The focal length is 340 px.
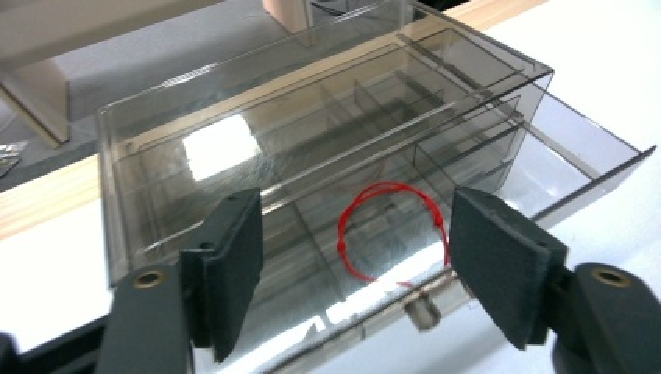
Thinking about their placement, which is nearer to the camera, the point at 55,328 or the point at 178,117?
the point at 178,117

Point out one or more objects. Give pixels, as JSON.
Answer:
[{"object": "smoky organizer box", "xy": [312, 147]}]

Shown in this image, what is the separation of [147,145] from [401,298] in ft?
0.525

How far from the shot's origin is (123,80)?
1807mm

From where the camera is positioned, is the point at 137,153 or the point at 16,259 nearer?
the point at 137,153

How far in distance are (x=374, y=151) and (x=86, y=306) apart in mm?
234

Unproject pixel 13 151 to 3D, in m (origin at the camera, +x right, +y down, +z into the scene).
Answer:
(-1.370, -0.153, 1.450)

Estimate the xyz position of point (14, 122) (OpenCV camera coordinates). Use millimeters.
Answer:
(-1505, -311, 1602)

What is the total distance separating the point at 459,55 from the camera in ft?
0.716

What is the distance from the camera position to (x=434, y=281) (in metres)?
0.128

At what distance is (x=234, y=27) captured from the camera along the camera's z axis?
6.751 feet

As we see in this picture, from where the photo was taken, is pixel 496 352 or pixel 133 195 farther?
pixel 496 352

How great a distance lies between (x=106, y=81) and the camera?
180.9 cm

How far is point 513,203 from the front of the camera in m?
0.257

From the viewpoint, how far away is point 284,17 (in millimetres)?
1924

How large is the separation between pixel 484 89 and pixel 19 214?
423 mm

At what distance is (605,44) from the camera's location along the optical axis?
1.230 ft

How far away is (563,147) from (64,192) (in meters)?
0.430
